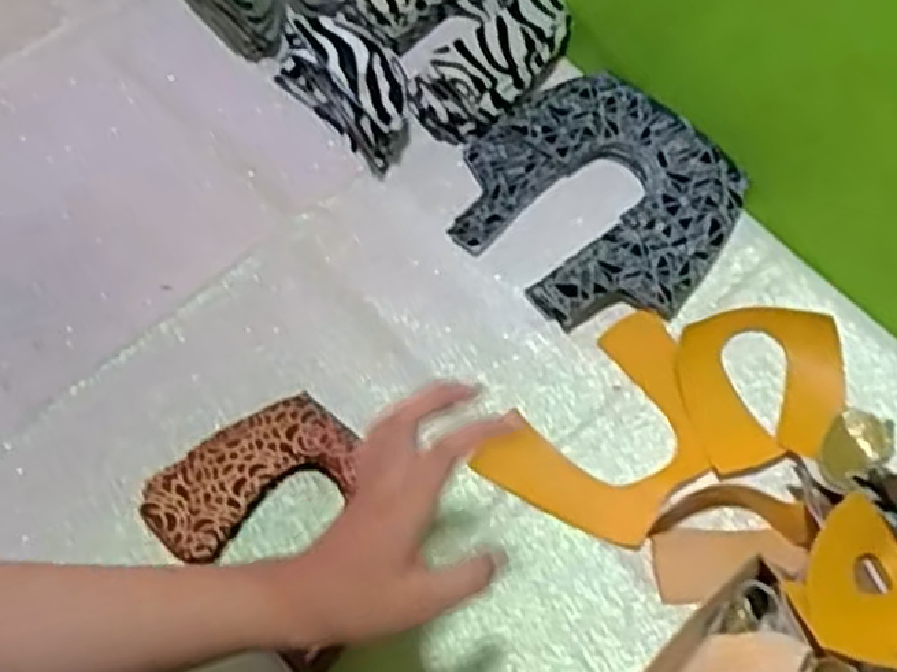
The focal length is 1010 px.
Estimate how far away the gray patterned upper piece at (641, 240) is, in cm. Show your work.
Endpoints: (471, 141), (685, 302)
Physical size ≈ 20.0 cm
Size in the image = √((685 - 471)² + (302 - 141)²) = 268 px
Distance = focal length · physical size / size in the image = 1010 · 20.0 / 268 = 75.4 cm
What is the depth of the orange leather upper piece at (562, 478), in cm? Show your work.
Endpoints: (487, 480), (662, 320)
Physical size ≈ 16.1 cm
Size in the image = √((662 - 487)² + (480 - 320)²) = 237 px
Distance = focal length · physical size / size in the image = 1010 · 16.1 / 237 = 68.6 cm
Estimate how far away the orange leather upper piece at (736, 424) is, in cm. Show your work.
Endpoints: (678, 385), (845, 385)
Physical size ≈ 11.6 cm
Size in the image = 845 - 678 = 167 px
Distance = focal length · physical size / size in the image = 1010 · 11.6 / 167 = 70.2 cm
